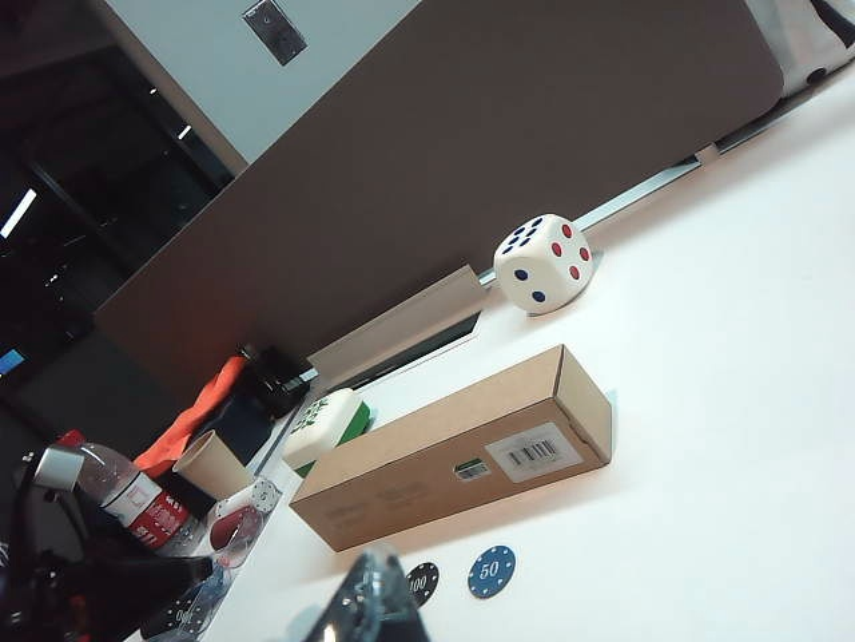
Suppose the image is cut down the middle and the two halves trade places. Would the bottle seen at column 126, row 496 then sit in the right-hand half?
Yes.
If you index the photo as a matrix with rows counted from the top, does the large die seen at column 545, row 262 sit in an earlier row than the blue chip seen at column 492, row 571?
Yes.
Splitting the image with a vertical line between the paper cup seen at column 214, row 464 and the blue chip seen at column 492, row 571, is the blue chip seen at column 492, row 571 in the left or right part?
Right.
Rejecting the object shown higher in the frame, which of the blue chip seen at column 492, row 571 or the large die seen at column 545, row 262 would be chosen?
The blue chip.
Splitting the photo down the middle, which half would be safe to throw away if the paper cup seen at column 214, row 464 is needed, left or right?
Right.
Relative to the black chip seen at column 424, row 582, does the bottle seen at column 126, row 496 belong to the background or the foreground of the shot?
The background.
